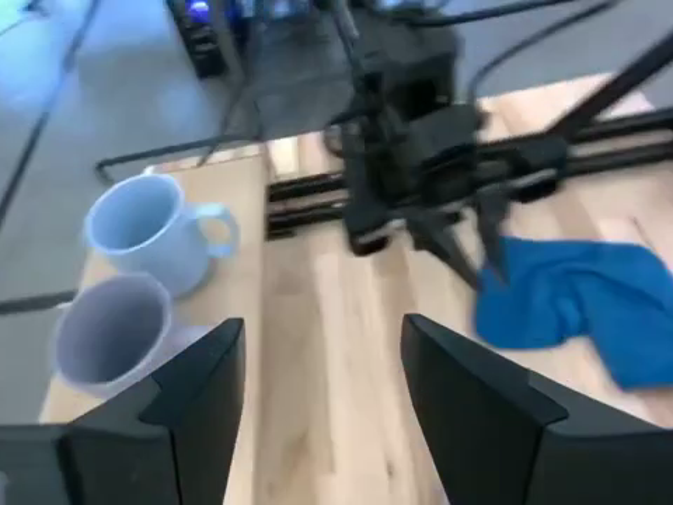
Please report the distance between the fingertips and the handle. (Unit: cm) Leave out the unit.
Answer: 30.1
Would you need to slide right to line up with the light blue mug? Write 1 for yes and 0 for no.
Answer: 0
